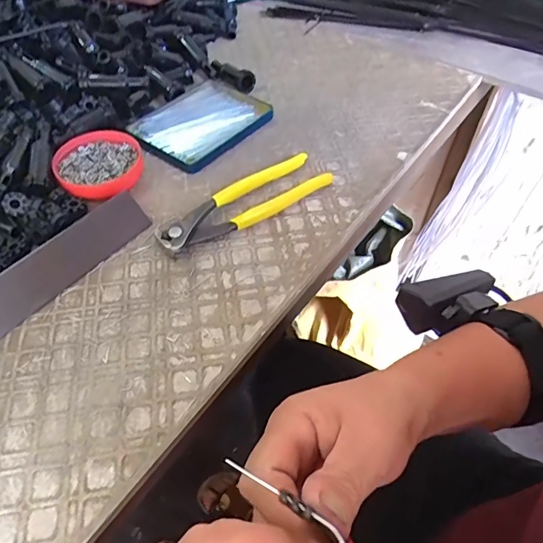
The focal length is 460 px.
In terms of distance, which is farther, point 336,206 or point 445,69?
point 445,69

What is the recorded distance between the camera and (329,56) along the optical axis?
1.982 feet

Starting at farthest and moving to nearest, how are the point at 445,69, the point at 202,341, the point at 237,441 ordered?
the point at 237,441, the point at 445,69, the point at 202,341

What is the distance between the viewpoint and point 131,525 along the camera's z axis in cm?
93.2

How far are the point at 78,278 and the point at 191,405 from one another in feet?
0.477

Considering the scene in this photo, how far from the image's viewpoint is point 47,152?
1.341 ft

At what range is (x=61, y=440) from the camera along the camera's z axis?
27.8 centimetres

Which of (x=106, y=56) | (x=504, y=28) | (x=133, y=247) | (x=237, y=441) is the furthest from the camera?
(x=237, y=441)

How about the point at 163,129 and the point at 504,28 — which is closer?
the point at 163,129

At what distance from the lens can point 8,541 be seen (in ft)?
0.800

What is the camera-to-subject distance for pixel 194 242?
38.1 cm

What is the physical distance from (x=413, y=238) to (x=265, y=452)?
3.169 ft

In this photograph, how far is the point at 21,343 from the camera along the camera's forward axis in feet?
1.049

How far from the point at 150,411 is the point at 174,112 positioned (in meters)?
0.344

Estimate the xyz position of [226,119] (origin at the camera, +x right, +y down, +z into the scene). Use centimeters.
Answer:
(-5.0, -16.7, 50.3)

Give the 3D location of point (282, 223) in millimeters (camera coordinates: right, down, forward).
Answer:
(9, -41, 393)

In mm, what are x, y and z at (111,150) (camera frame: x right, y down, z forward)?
(-154, -117, 442)

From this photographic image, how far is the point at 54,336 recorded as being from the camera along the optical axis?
0.324 m

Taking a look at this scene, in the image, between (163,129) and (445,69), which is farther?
(445,69)

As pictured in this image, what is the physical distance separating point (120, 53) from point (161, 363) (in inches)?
14.32

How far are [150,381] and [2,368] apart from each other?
0.331 feet

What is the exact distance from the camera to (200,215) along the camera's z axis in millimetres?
389

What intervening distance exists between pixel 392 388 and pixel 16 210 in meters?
0.332
